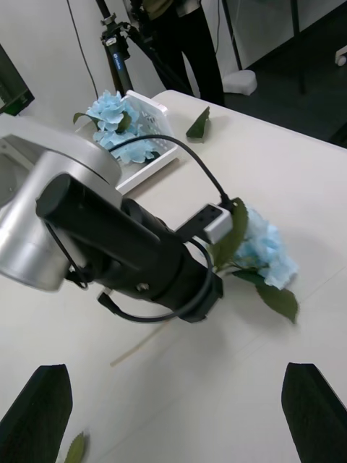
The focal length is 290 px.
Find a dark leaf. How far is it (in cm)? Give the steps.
Position in the image: (124, 124)
Endpoints: (121, 133), (128, 113)
Span in pixels = sqrt((128 - 121)^2 + (133 - 113)^2) = 21 px
True span ≈ 4.8 cm
Distance = focal length * true span / span in pixels = 290 * 4.8 / 21 = 66.3 cm
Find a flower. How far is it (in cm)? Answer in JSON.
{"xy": [263, 247], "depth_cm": 34.8}
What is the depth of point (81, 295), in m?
0.531
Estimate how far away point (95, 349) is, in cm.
44.3
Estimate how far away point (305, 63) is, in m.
2.147
